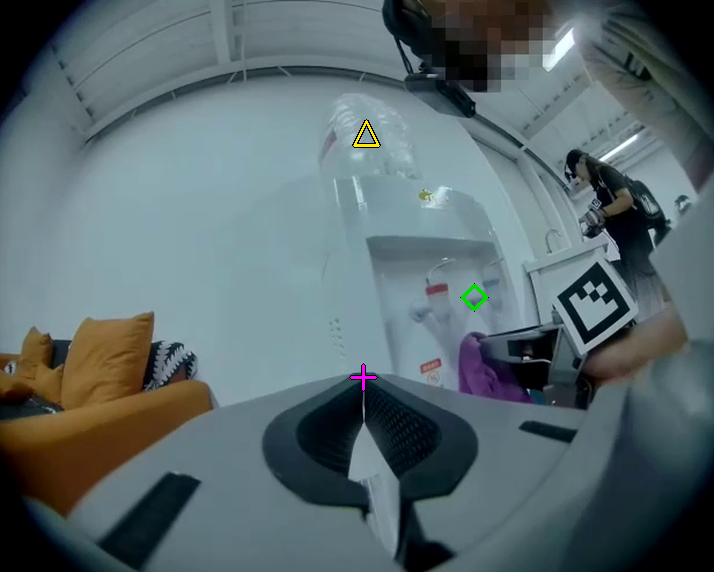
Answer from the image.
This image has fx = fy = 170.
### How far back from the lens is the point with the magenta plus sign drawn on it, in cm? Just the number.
10.1

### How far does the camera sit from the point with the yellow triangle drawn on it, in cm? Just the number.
33.1

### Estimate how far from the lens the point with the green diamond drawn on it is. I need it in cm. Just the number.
24.4

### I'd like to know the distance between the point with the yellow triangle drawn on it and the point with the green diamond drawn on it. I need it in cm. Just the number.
42.0

